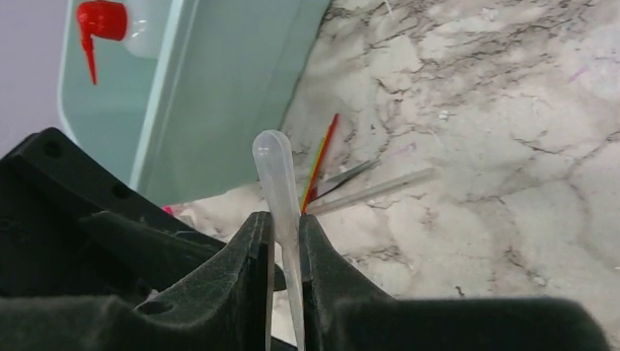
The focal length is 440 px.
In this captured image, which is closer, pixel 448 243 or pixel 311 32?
pixel 448 243

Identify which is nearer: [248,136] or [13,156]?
[13,156]

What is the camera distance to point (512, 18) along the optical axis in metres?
0.26

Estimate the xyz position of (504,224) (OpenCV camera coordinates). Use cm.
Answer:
(12.2, 3.1, 27.7)

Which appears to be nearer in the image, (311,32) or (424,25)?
(424,25)

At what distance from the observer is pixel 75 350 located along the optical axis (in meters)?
0.03

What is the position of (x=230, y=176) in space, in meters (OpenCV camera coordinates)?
(-0.074, 0.000, 0.408)

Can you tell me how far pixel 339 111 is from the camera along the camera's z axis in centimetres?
36.8

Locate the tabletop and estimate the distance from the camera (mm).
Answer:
(579, 73), 240 mm

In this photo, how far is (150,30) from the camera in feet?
1.30

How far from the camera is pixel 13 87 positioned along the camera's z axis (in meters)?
0.64

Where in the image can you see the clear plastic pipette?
[274, 159]

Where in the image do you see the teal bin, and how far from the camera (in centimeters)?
(215, 53), 30.1 centimeters

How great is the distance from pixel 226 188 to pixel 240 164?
2.7cm

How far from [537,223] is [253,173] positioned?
0.26 meters

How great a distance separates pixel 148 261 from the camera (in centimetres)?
18.3

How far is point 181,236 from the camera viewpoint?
6.98 inches

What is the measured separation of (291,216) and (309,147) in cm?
24.2

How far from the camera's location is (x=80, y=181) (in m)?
0.18

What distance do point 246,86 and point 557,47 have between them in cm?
21.5
